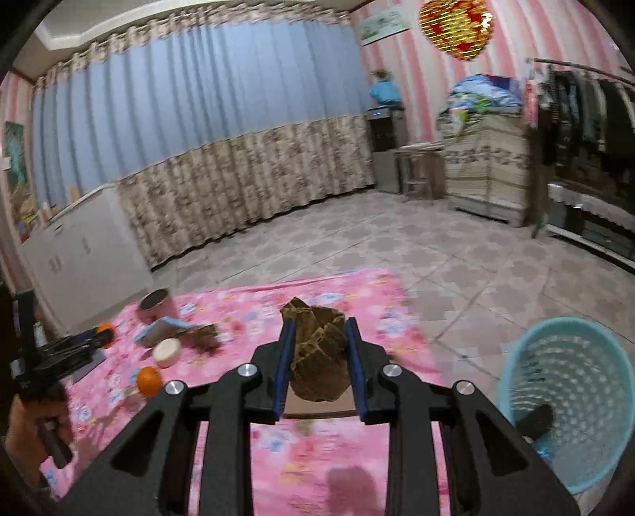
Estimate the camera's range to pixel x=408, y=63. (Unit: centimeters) about 188.7 centimeters
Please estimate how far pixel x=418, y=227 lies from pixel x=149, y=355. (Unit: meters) about 1.794 meters
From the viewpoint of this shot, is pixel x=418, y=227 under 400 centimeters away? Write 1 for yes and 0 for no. 1
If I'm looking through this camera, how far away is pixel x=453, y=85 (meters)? about 1.646 meters
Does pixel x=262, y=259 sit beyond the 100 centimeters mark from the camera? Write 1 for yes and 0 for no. 1
